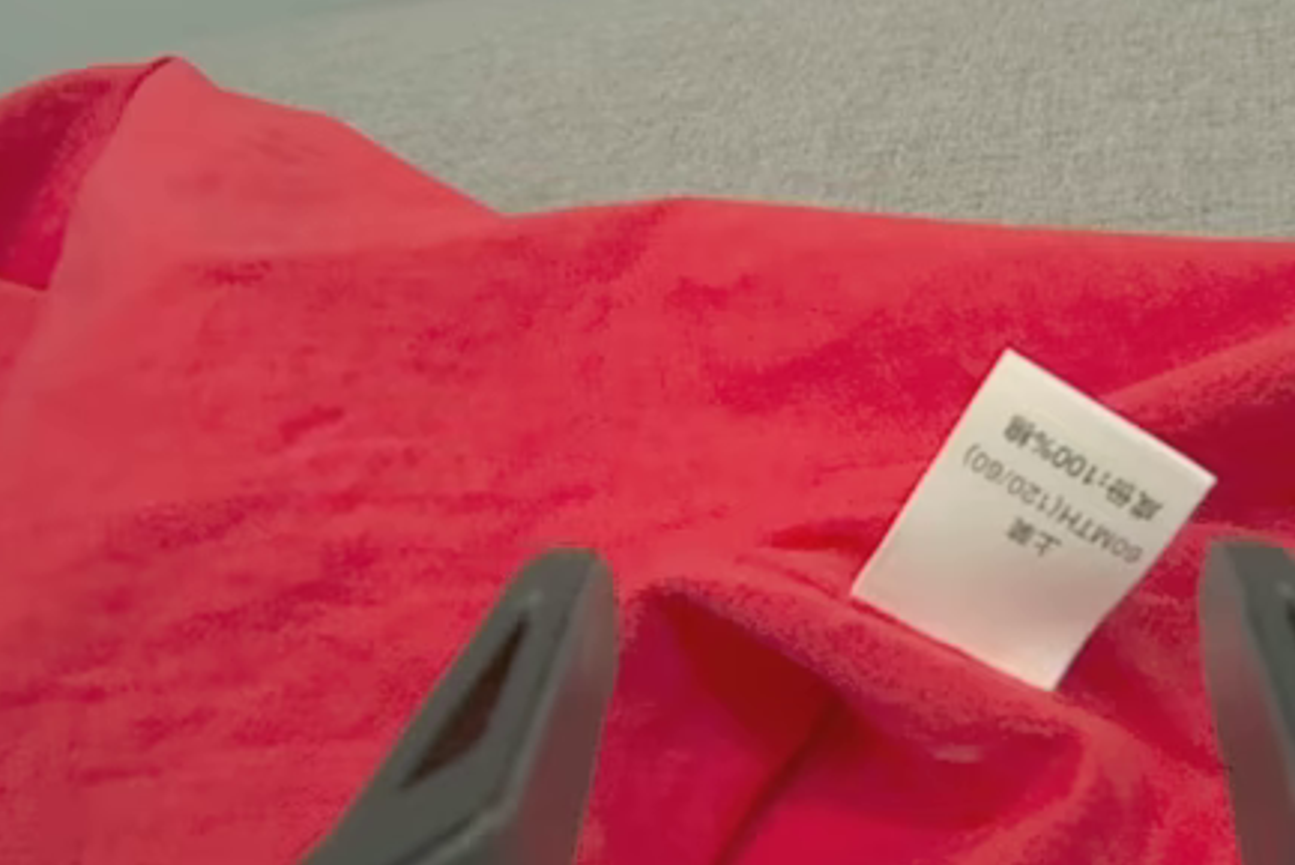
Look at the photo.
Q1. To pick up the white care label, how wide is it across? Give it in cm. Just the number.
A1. 2.5

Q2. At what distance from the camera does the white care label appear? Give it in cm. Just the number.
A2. 15.7

